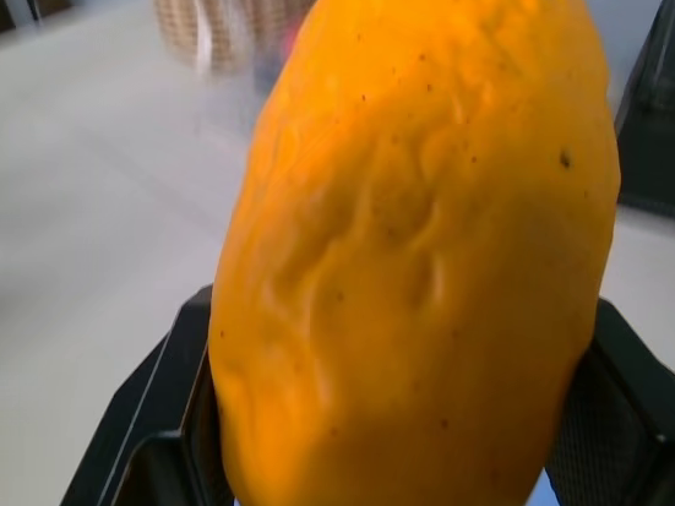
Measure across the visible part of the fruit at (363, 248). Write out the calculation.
Physical size ≈ 4.8 cm
Endpoints: (232, 221), (597, 296)
Apparent size = √((597 − 232)² + (296 − 221)²) = 373 px
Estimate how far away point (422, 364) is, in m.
0.053
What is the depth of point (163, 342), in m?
0.069
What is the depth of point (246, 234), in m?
0.060
